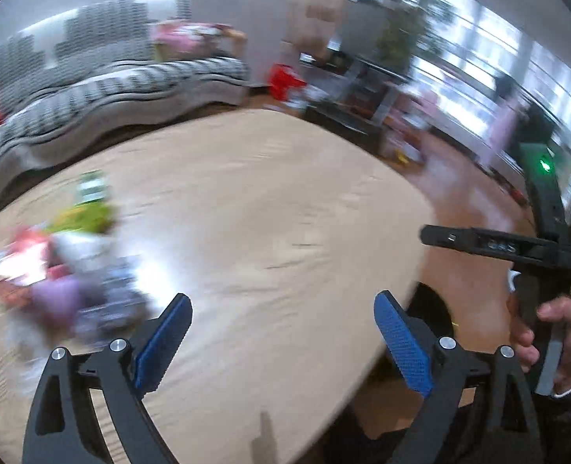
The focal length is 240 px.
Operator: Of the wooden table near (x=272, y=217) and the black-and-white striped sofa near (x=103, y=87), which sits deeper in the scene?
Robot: The black-and-white striped sofa, it's more distant.
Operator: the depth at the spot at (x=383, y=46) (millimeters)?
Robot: 1747mm, roughly.
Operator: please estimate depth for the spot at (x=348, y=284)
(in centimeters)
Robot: Roughly 26.4cm from the viewpoint.
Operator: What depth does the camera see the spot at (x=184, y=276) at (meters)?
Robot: I'd estimate 0.231m.
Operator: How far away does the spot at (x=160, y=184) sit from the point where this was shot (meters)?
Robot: I'd estimate 0.317m.
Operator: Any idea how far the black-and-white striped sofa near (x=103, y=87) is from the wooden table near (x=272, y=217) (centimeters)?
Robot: approx 85.0cm
